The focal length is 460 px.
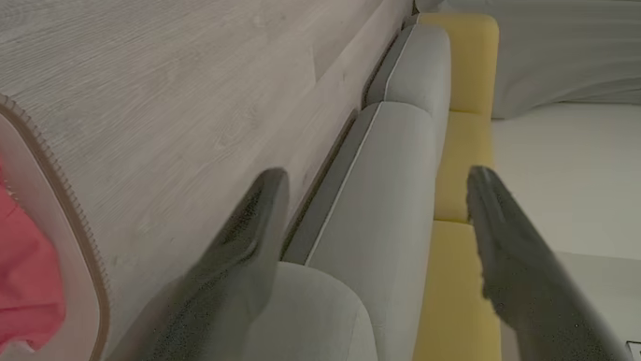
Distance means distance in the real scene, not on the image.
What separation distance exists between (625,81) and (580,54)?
49.4 centimetres

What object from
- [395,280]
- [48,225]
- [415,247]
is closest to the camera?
[48,225]

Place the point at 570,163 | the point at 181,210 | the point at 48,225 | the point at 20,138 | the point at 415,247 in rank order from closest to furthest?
the point at 20,138, the point at 48,225, the point at 181,210, the point at 415,247, the point at 570,163

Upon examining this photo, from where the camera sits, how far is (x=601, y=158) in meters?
3.108

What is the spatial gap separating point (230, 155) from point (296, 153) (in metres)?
0.384

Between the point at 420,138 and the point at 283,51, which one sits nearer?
the point at 283,51

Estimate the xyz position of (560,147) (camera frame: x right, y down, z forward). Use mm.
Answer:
(1823, -243, 3273)

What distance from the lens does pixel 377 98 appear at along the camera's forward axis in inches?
79.98

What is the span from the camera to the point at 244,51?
996 mm

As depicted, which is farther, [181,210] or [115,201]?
[181,210]

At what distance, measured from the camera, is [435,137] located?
2.056 m

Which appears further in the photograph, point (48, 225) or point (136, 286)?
point (136, 286)

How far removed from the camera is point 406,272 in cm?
122.4

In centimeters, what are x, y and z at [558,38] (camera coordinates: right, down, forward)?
(192.9, -114.9, 339.7)

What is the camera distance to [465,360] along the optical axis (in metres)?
1.592

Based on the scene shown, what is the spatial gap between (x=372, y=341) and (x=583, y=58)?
3574 millimetres

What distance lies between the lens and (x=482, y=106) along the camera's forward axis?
3.080 metres

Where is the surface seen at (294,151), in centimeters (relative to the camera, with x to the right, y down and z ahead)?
(-7.3, -8.5, 134.7)

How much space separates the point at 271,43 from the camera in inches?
44.09

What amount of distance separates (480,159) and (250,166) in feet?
6.078

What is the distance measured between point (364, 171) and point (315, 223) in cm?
28.0

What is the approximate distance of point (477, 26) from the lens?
9.508ft

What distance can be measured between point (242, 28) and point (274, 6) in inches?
7.23
